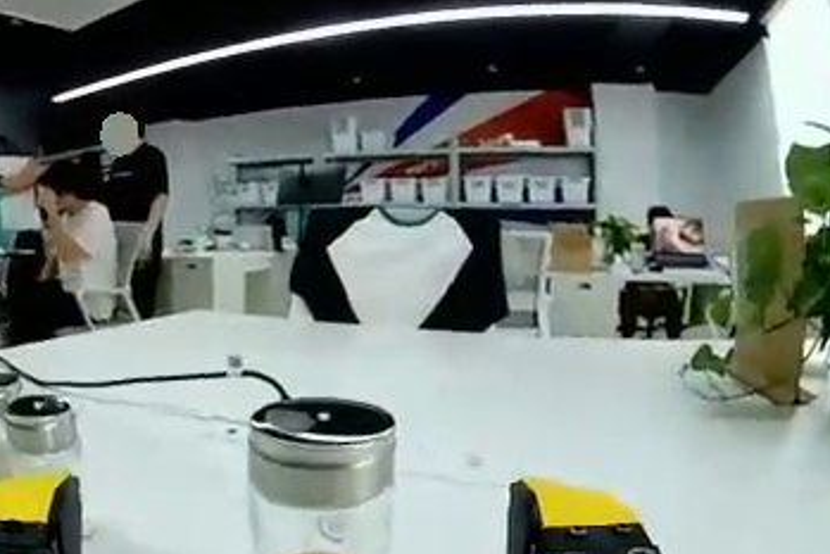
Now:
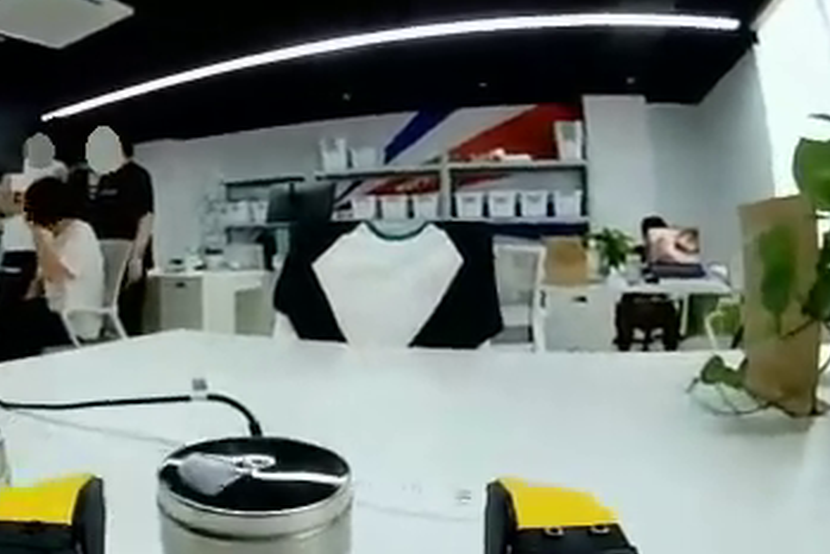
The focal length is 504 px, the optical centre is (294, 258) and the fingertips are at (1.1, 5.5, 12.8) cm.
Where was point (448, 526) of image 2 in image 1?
[460, 490]
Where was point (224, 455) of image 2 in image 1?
[295, 411]
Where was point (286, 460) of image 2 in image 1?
[340, 417]
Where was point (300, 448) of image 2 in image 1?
[352, 407]
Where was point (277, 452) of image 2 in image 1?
[332, 410]
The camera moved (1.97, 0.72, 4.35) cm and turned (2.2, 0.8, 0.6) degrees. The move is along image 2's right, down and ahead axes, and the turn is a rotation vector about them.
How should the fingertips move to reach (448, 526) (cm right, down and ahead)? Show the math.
Same point in image 1: (460, 490)
Lens distortion: too large to triangulate
Depth ≈ 28.8 cm
Right of the camera ≈ 10.2 cm
Down from the camera ≈ 17.7 cm
Offset = (right, down, depth) - fingertips = (10.2, 17.7, 28.8) - (1.1, 5.5, 12.8) = (9.1, 12.2, 16.0) cm
Between the fingers? no
